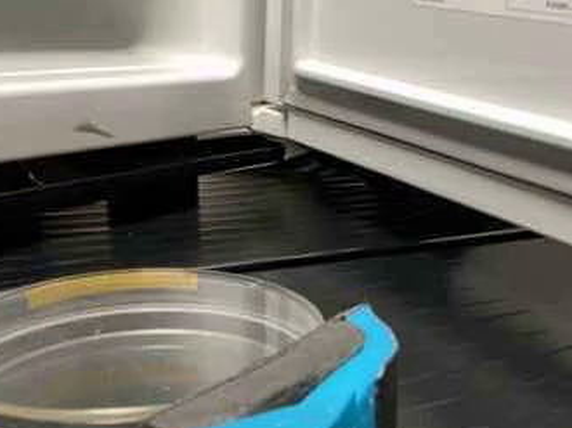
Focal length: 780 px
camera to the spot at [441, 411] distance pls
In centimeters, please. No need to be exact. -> 25 centimeters
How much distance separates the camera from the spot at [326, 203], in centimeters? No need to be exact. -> 45 centimeters
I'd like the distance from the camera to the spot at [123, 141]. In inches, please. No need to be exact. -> 17 inches
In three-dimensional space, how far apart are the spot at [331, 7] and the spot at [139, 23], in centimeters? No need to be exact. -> 17 centimeters
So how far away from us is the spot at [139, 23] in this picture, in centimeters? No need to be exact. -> 52 centimeters
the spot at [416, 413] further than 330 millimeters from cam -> no
